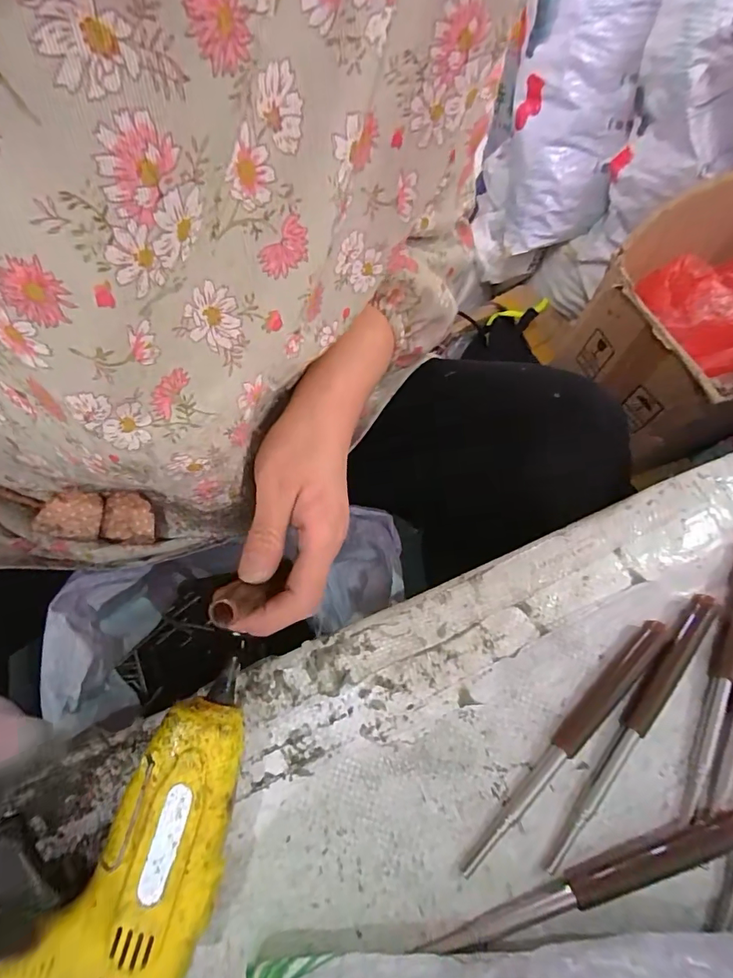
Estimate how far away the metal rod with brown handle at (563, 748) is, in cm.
25.4
